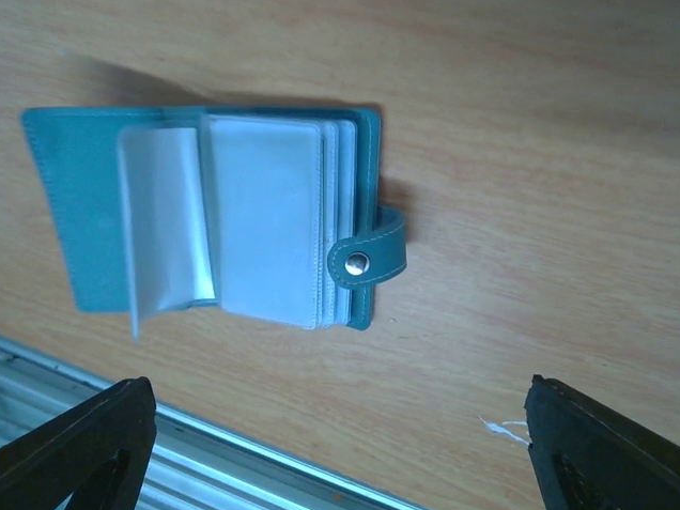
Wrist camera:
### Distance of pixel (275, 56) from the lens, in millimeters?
177 millimeters

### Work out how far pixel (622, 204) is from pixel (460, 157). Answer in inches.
2.5 inches

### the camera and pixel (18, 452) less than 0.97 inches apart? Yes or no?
no

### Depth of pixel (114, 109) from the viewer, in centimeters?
18.0 centimeters

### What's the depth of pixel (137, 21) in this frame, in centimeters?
18.8 centimeters

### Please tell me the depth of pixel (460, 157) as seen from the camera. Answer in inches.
6.8 inches

